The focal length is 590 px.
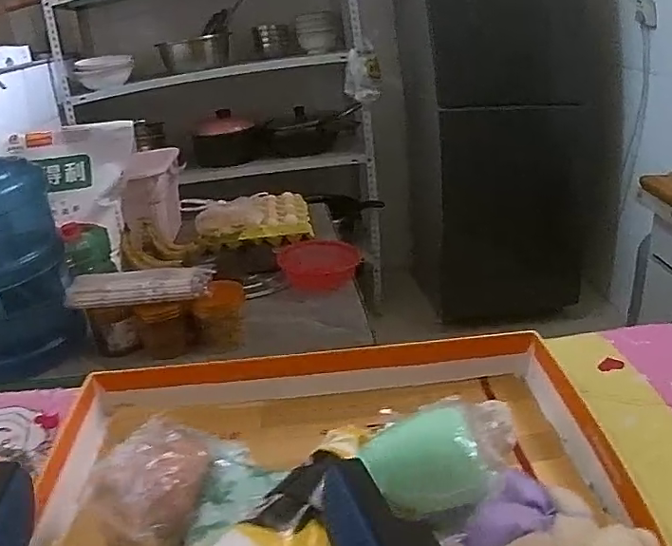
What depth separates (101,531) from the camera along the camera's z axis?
0.262 metres

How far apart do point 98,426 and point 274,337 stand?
685mm

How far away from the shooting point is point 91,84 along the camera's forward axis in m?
1.775

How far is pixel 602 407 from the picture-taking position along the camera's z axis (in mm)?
350

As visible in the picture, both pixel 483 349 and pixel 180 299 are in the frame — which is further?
pixel 180 299

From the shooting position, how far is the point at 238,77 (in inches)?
81.66

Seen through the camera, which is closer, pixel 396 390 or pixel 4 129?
pixel 396 390

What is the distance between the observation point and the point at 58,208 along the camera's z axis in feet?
4.028

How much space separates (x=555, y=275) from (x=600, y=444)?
1.882 meters

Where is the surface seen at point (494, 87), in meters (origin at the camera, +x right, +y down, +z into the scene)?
(0.525, -0.579, 1.748)

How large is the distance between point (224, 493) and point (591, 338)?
31.7cm

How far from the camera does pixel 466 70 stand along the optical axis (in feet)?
5.634

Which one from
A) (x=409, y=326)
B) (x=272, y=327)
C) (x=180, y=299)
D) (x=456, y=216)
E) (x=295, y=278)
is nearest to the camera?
(x=180, y=299)

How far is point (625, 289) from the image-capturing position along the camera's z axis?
6.567ft

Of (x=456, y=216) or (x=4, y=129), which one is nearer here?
(x=4, y=129)

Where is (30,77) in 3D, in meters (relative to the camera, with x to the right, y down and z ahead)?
(-0.899, -0.627, 1.543)

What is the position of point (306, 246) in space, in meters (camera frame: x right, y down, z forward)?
(-0.065, -0.058, 1.282)

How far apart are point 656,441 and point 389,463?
0.213 metres

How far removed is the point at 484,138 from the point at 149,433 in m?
1.746

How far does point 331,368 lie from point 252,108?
1919mm

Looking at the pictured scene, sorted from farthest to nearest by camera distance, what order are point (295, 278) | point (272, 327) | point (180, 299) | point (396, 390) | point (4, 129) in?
point (4, 129), point (295, 278), point (272, 327), point (180, 299), point (396, 390)

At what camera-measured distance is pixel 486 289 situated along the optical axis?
2.019m

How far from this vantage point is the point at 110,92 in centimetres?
178.2
